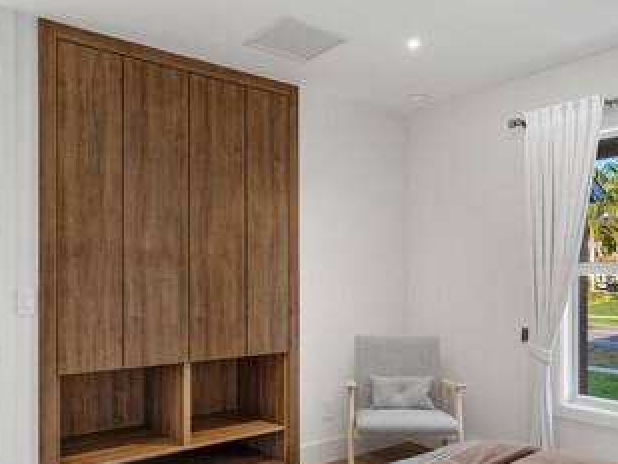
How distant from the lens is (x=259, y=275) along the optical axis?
368 cm

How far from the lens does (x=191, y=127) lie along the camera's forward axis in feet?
11.3

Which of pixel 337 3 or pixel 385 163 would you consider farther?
pixel 385 163

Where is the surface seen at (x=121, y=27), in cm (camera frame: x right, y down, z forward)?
(-96, -105, 310)

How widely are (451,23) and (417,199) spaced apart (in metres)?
1.65

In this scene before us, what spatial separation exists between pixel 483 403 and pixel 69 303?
267 cm

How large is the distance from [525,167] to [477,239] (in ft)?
1.94

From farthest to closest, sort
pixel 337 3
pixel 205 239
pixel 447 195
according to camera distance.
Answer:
pixel 447 195 → pixel 205 239 → pixel 337 3

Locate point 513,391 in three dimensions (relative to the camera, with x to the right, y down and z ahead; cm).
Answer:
(134, 104, 355)

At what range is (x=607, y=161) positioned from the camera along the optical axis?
3.38m

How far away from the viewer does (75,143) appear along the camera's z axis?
305cm

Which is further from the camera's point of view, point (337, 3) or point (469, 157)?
point (469, 157)

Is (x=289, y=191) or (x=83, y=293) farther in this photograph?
(x=289, y=191)

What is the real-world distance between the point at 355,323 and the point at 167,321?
1467 millimetres

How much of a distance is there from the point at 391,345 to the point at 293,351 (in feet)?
2.29

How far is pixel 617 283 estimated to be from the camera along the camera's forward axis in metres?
3.26

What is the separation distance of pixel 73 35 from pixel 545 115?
268cm

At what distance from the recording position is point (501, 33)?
3.06 m

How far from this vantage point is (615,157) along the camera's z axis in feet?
10.9

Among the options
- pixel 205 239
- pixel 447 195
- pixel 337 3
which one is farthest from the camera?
pixel 447 195

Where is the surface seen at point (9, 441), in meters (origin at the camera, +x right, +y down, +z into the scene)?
(-1.46, 1.03, 2.77)

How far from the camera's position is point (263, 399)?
3957mm

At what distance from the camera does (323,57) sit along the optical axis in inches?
136
